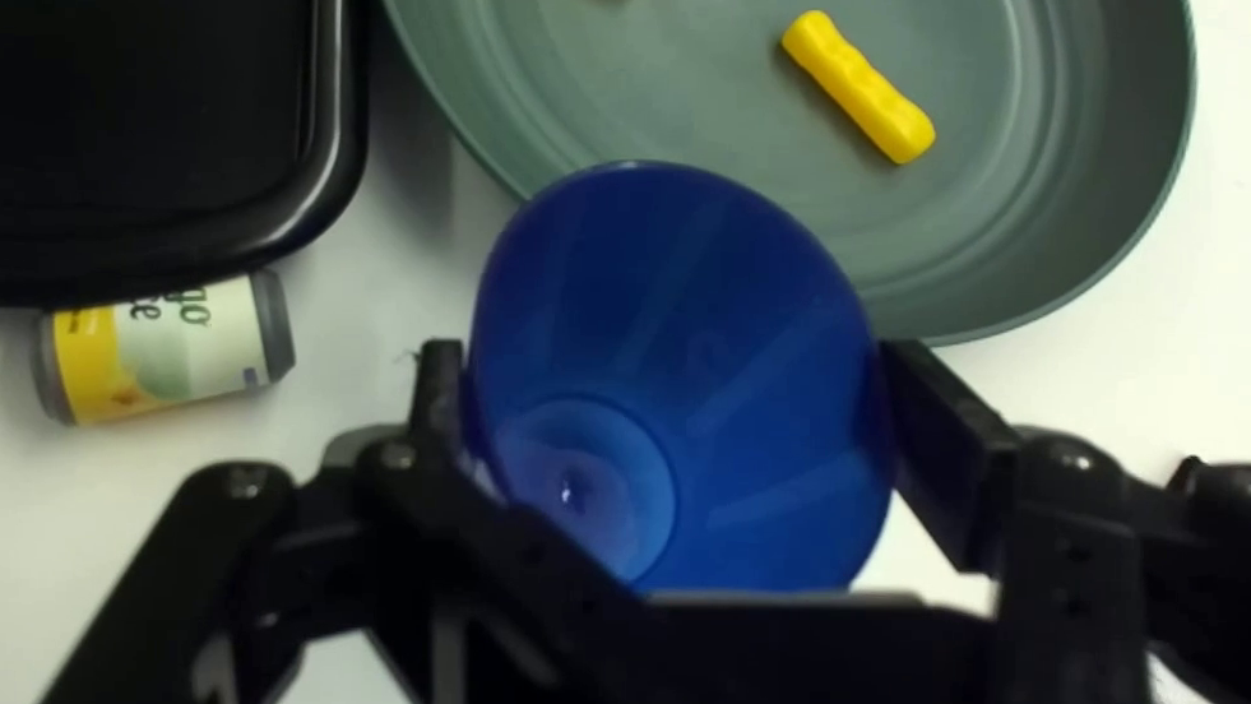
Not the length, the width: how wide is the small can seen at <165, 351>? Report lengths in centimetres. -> Around 2.5 centimetres across.
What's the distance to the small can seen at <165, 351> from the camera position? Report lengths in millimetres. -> 203 millimetres from the camera.
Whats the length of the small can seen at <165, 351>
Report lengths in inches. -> It's about 2.1 inches long.
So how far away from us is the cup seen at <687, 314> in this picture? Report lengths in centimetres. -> Maybe 18.4 centimetres.
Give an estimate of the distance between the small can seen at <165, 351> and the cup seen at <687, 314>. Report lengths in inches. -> The distance is about 4.4 inches.
